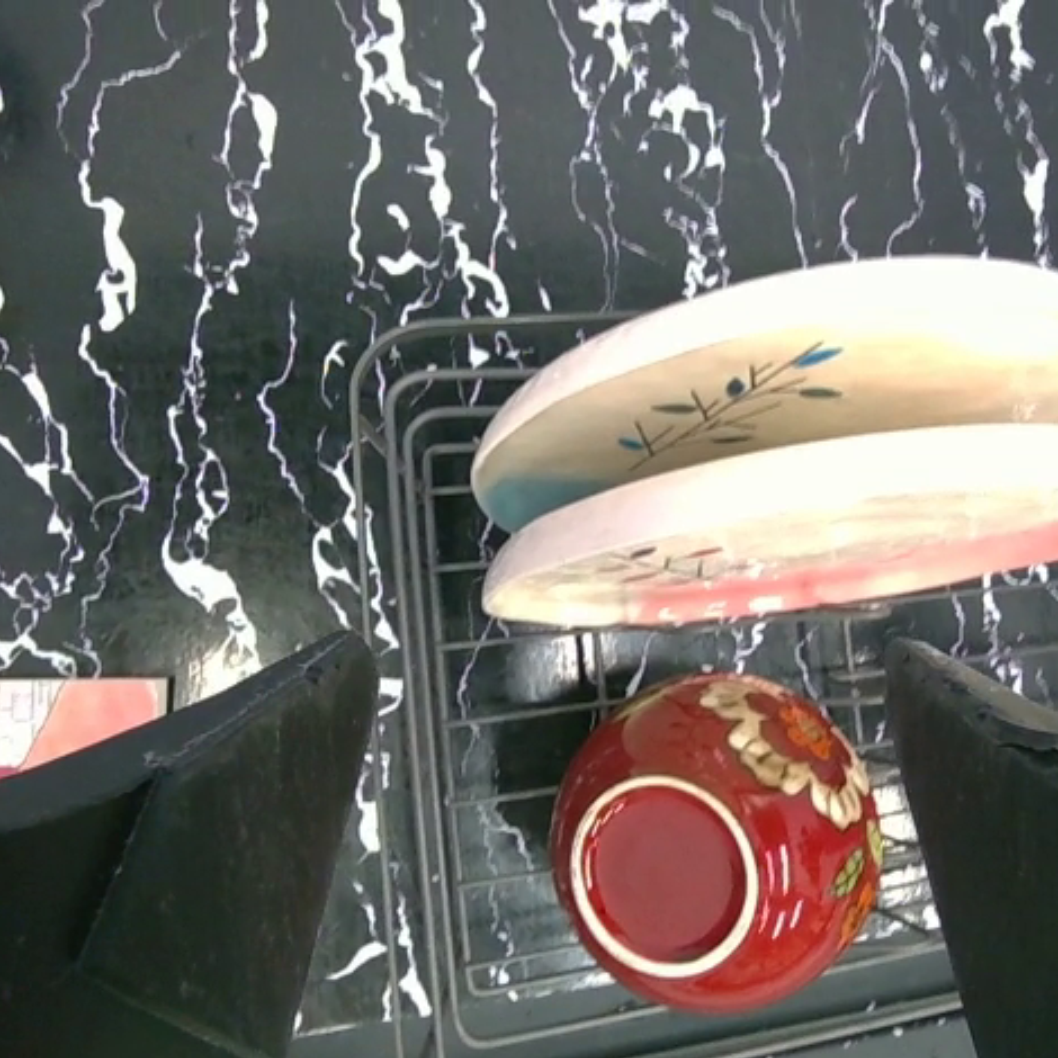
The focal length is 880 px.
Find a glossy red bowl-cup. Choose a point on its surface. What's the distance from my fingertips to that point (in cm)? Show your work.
Where the fingertips would meet: pixel (633, 662), depth ≈ 14.9 cm
Glossy red bowl-cup: pixel (714, 827), depth ≈ 25.8 cm
Ahead = object depth - fingertip depth = 25.8 - 14.9 = 10.9 cm
Right of the fingertips ≈ 2.3 cm
Down from the fingertips ≈ 6.3 cm
Total distance = √(ahead² + right² + down²) = √(10.9² + 2.3² + 6.3²) = 12.8 cm
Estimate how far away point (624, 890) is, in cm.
26.5
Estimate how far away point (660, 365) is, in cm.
20.5
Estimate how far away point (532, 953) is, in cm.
35.4
